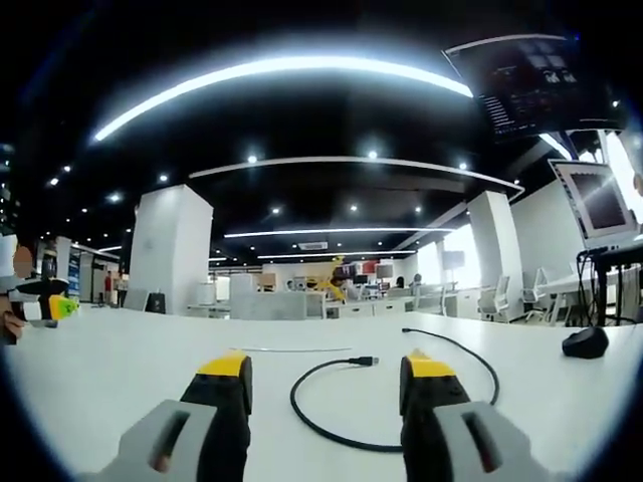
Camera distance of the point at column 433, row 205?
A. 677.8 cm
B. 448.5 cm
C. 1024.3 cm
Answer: B
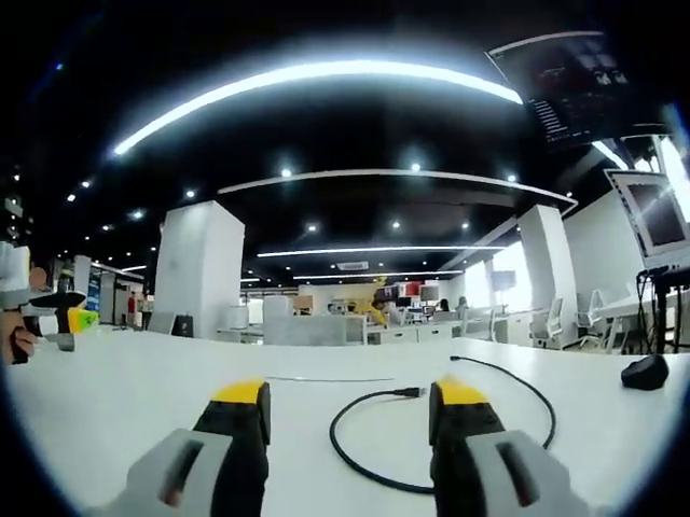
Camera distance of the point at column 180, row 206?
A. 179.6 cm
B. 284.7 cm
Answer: B
